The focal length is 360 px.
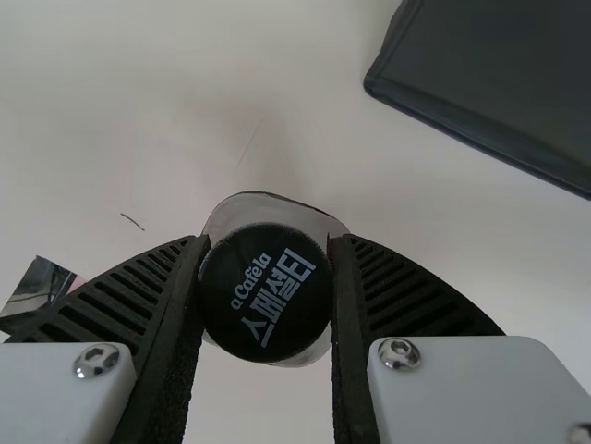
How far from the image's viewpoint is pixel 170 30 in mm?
302

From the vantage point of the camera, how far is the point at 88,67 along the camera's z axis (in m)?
0.29

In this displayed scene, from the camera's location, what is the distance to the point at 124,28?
29.9 centimetres

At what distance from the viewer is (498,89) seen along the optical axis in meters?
0.24

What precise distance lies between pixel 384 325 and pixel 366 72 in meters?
0.28

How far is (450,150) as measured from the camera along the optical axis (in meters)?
0.31

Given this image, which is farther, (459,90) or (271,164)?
(271,164)

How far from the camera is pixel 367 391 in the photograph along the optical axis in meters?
0.06

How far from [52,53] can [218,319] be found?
31.2 cm

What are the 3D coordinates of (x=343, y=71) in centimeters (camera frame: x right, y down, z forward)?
(4.0, -12.8, 30.8)

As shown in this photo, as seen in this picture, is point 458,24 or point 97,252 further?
point 97,252

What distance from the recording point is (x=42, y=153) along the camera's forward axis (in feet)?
0.93

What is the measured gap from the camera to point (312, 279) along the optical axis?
9.5cm

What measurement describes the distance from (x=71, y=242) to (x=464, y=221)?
12.36 inches

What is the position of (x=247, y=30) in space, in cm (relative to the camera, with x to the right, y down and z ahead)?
(-4.2, -16.3, 30.6)

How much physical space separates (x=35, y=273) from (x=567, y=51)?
1.218ft

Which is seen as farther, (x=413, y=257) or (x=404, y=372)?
(x=413, y=257)

